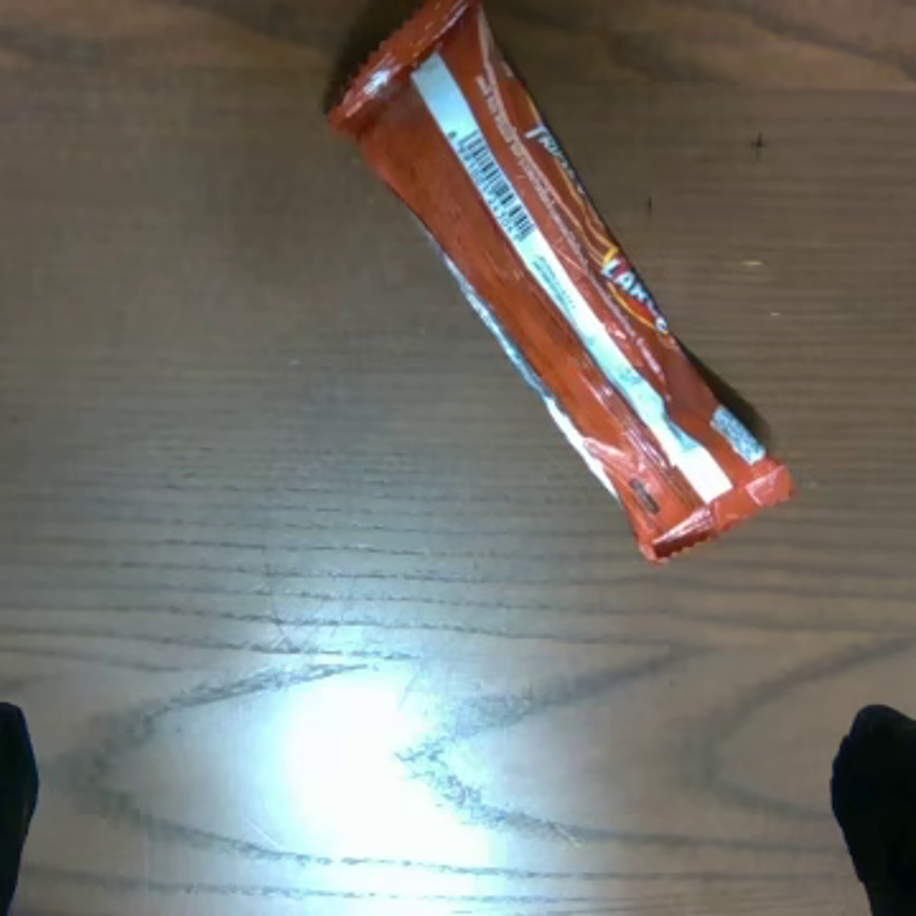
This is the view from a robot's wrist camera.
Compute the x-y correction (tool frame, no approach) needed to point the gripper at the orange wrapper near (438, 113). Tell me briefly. Just 0.003 meters right and 0.058 meters up.
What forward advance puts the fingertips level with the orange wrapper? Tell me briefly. 0.178 meters in the pointing direction.
